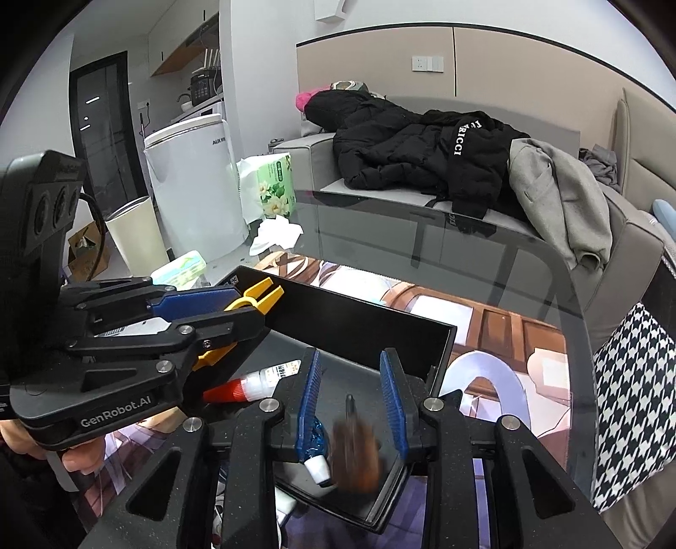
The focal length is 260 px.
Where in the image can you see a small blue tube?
(317, 447)

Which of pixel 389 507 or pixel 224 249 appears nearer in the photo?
pixel 389 507

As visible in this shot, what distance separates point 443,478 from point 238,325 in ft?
0.398

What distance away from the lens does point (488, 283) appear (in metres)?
0.292

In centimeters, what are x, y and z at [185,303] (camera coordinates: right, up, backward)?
(-10.1, -0.6, -13.6)

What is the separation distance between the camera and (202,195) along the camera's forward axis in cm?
31.4

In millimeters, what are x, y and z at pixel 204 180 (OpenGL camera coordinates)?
(-209, 162, -305)

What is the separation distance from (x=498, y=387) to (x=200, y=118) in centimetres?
46.5

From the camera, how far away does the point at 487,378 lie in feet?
0.627

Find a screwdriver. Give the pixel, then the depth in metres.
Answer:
(352, 447), 0.157 metres

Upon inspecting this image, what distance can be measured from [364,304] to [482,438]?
0.111 meters

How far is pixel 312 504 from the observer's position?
0.077 meters

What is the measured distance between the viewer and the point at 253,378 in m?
0.179

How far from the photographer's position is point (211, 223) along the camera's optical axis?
34.6 centimetres

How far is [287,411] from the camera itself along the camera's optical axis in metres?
0.075

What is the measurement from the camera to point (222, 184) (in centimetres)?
33.4

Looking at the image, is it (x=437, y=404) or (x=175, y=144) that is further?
(x=175, y=144)

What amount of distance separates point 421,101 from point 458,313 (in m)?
1.336

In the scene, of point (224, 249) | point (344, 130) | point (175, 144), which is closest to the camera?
point (175, 144)

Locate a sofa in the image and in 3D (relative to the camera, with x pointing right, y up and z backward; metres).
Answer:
(304,152), at (-0.155, 0.476, -0.775)
